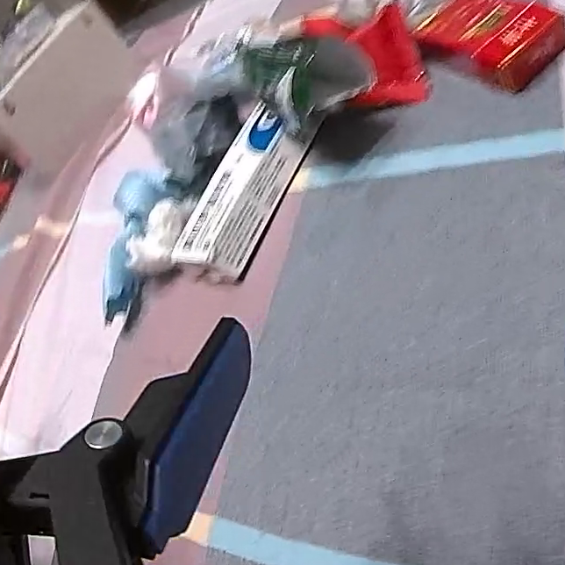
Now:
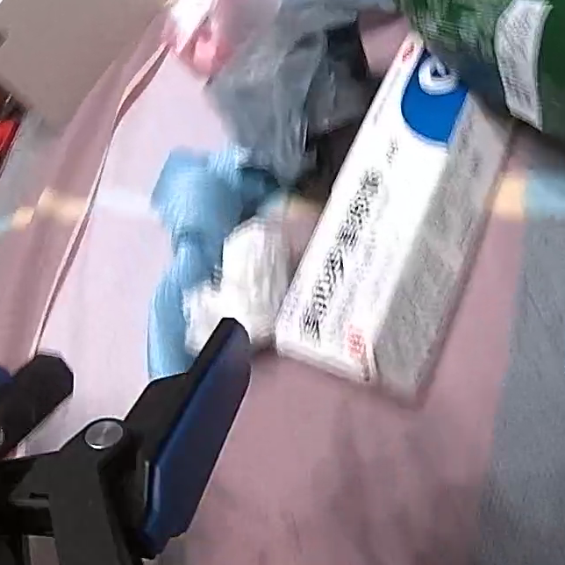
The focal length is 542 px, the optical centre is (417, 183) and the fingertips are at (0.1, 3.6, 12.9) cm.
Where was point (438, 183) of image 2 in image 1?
[255, 170]
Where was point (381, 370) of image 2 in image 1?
[219, 262]
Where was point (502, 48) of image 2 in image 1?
[277, 98]
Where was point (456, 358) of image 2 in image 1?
[260, 259]
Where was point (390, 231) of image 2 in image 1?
[230, 196]
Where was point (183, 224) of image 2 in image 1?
[130, 210]
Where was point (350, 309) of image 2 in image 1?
[206, 233]
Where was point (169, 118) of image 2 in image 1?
[127, 159]
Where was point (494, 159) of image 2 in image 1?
[295, 161]
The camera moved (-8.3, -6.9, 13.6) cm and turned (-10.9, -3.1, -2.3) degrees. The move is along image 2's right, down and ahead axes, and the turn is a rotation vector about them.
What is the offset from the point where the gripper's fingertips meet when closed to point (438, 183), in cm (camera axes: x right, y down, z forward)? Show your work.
In image 1: (255, 170)
Lens distortion: small
With the camera's turn undone = (255, 170) rotated by (10.9, 3.1, 2.3) degrees = (286, 60)
Shift in x = 286 - 438 = -152 px
Pixels from centre = 286 - 417 = -131 px
Depth = (focal length * move right - pixels from centre * move ahead) / shift = (542 * (-8.3) - (-131) * 13.6) / (-152) = (-4498.6 - (-1781.6)) / (-152) = -2717 / (-152) = 17.9 cm
Right of the camera = (x - centre x) * depth / focal length = (438 - 417) * 17.9 / 542 = 0.7 cm
Down from the camera = (y - centre y) * depth / focal length = (183 - 183) * 17.9 / 542 = 0.0 cm
From the fingertips = (right, down, depth) - fingertips = (0.7, 0.0, 17.9) - (0.1, 3.6, 12.9) = (0.6, -3.6, 5.0) cm
Between the fingers? no
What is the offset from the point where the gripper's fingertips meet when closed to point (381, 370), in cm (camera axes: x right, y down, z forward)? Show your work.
In image 1: (219, 262)
Lens distortion: large, but it has little effect on this depth
With the camera's turn undone = (219, 262) rotated by (10.9, 3.1, 2.3) degrees = (252, 151)
Shift in y = 151 - 370 = -219 px
Pixels from centre = 151 - 183 = -32 px
Depth = (focal length * move down - pixels from centre * move ahead) / shift = (542 * (-6.9) - (-32) * 13.6) / (-219) = (-3739.8 - (-435.2)) / (-219) = -3304.6 / (-219) = 15.1 cm
Right of the camera ~ -1.1 cm
Down from the camera ~ 5.5 cm
From the fingertips = (right, down, depth) - fingertips = (-1.1, 5.5, 15.1) - (0.1, 3.6, 12.9) = (-1.2, 1.9, 2.2) cm
Between the fingers? no
